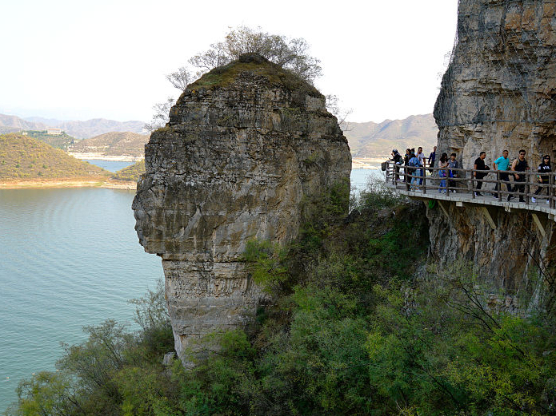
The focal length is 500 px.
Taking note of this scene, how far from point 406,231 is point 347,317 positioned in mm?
5797

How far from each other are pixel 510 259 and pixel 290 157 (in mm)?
11321

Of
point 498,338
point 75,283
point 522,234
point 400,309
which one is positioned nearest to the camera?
point 498,338

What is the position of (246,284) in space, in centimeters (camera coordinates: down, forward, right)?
(361, 2367, -153)

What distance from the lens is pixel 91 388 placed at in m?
26.3

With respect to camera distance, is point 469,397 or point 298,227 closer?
point 469,397

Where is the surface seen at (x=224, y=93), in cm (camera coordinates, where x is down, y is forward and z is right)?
(-509, 2203, -238)

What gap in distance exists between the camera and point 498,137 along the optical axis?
53.2 ft

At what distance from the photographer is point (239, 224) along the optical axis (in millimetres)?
22850

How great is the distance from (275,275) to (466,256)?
9083 mm

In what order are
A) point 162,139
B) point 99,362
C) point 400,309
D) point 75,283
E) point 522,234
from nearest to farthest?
1. point 522,234
2. point 400,309
3. point 162,139
4. point 99,362
5. point 75,283

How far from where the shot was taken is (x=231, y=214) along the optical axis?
22.7 m

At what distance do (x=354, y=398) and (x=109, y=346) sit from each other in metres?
16.6

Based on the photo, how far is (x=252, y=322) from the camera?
23.6 metres

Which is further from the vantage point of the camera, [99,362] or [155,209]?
[99,362]

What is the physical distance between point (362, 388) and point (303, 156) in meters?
11.5

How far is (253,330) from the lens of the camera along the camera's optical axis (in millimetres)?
23288

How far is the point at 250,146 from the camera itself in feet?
73.6

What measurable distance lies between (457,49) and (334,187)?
947 cm

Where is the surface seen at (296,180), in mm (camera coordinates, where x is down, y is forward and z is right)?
(-1306, 23872, 855)

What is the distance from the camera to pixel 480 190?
14.8m

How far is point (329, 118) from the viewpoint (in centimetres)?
2477

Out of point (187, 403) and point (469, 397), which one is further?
point (187, 403)
